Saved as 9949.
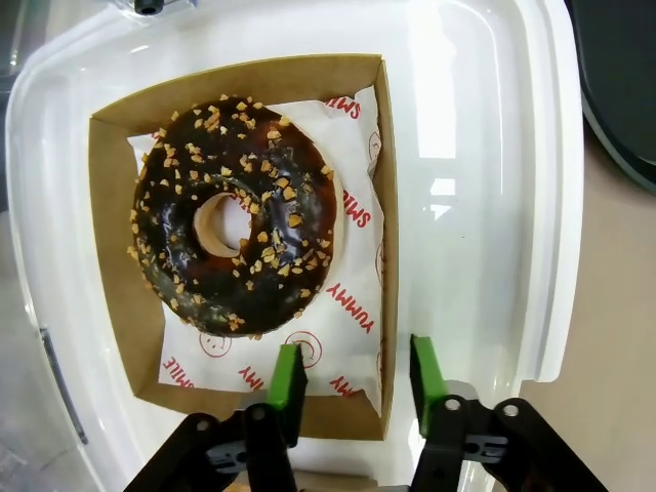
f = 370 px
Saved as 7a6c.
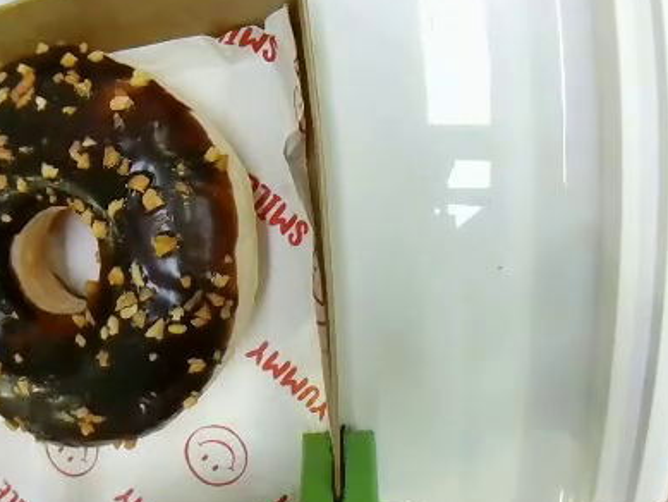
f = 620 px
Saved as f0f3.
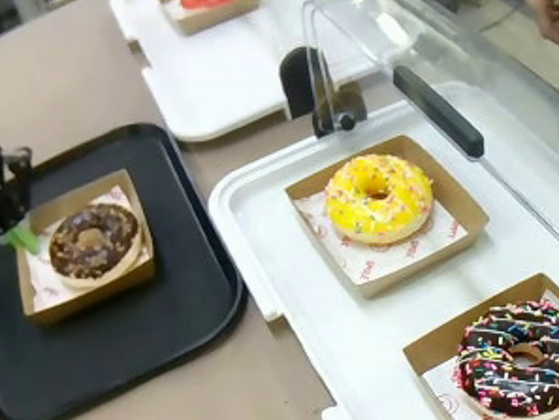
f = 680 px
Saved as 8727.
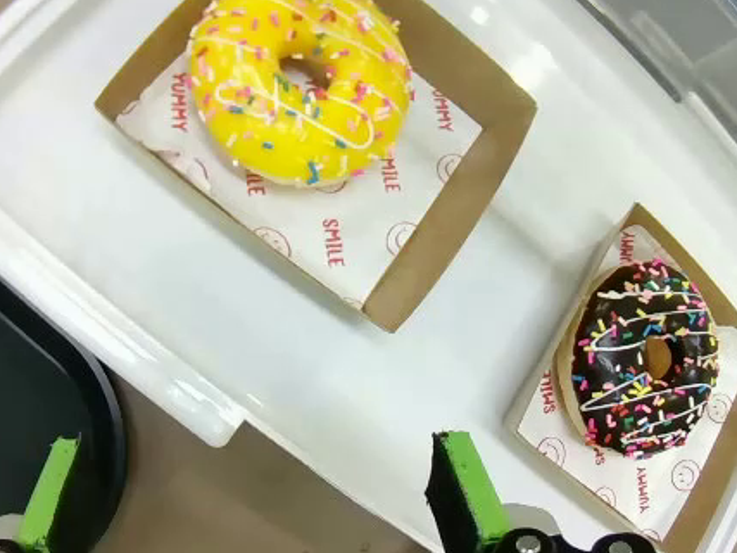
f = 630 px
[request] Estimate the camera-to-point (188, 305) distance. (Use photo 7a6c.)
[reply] 12.0 centimetres
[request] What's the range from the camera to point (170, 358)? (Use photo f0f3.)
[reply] 54.9 centimetres
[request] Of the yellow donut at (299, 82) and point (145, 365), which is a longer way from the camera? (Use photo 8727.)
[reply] the yellow donut at (299, 82)
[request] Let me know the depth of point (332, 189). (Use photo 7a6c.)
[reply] 14.7 centimetres
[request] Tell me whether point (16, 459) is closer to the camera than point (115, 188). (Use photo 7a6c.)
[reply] no
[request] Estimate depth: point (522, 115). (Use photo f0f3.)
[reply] 43.6 centimetres
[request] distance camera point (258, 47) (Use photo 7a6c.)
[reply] 13.9 centimetres
